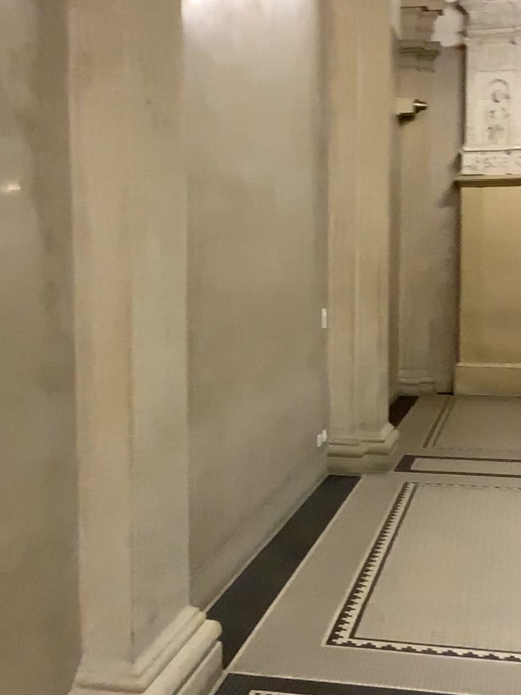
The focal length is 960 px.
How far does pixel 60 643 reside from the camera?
2925 millimetres

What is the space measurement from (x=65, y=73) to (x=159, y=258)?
2.19 feet

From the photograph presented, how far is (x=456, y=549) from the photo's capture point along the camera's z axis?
4919mm

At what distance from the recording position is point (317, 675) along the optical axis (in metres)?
3.53

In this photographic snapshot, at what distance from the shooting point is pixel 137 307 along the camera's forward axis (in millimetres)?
3071

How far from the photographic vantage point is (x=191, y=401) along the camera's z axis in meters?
4.16

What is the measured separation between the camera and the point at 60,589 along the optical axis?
2.92m

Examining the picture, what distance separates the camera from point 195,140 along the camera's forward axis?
4076 mm

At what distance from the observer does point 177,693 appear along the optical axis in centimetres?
317

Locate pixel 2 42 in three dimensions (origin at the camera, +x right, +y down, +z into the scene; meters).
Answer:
(-0.67, -0.80, 2.53)

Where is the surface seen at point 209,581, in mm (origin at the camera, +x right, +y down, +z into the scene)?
(-233, 1064, 4383)

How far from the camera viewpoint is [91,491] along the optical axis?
117 inches

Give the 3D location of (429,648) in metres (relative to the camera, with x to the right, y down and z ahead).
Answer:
(0.66, 1.18, 3.75)
